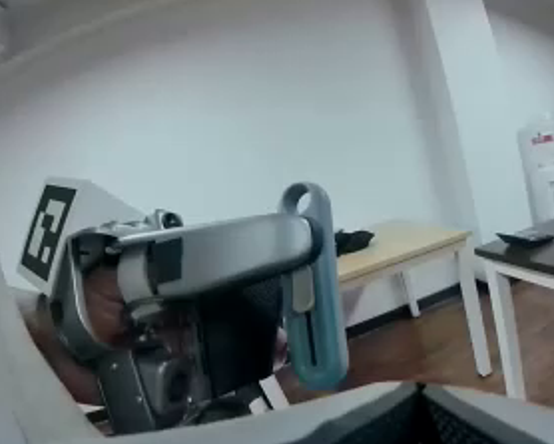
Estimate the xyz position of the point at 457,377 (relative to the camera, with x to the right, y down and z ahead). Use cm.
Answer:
(79.4, 76.3, 114.0)

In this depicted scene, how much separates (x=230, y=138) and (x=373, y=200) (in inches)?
40.73

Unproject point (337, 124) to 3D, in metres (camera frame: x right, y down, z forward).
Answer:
(0.375, -0.663, 1.998)

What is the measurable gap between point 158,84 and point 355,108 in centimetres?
134.3

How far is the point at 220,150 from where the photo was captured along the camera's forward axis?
2078mm

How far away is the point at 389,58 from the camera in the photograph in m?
1.937

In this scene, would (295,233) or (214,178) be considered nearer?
(295,233)

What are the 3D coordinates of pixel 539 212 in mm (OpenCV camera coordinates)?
(2041, -115, 1775)

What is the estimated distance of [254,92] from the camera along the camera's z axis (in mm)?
2038

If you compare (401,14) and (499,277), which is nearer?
(499,277)

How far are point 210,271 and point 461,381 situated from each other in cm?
146.7

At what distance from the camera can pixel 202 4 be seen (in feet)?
6.712

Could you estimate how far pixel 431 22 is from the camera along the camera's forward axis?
1.670 m

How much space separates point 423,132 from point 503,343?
1.650 m

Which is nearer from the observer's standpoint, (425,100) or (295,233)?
(295,233)

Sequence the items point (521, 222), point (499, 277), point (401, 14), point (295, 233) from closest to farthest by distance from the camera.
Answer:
1. point (295, 233)
2. point (499, 277)
3. point (521, 222)
4. point (401, 14)

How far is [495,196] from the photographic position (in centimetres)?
167.6

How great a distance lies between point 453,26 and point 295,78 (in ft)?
3.782

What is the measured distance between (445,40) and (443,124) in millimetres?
592

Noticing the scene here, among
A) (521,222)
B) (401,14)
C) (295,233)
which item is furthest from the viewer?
(401,14)

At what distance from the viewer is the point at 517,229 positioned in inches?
65.91

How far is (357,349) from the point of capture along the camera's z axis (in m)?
1.813

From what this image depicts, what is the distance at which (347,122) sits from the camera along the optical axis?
1990 millimetres
